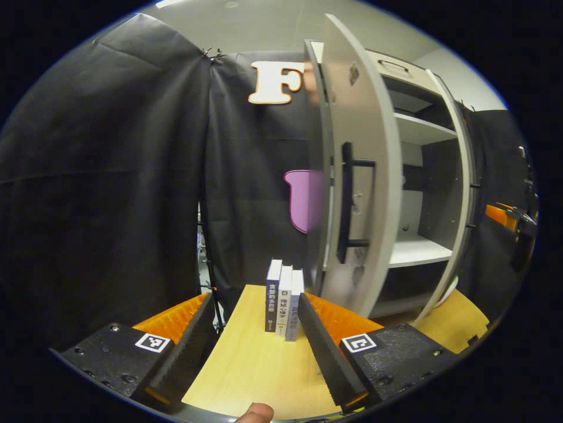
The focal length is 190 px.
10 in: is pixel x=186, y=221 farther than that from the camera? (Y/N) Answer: Y
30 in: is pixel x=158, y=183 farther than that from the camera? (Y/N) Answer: N
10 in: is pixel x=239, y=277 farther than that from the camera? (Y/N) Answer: Y
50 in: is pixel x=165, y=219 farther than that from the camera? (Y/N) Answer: N
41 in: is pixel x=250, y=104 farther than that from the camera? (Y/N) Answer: N
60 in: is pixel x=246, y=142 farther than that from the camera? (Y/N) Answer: N
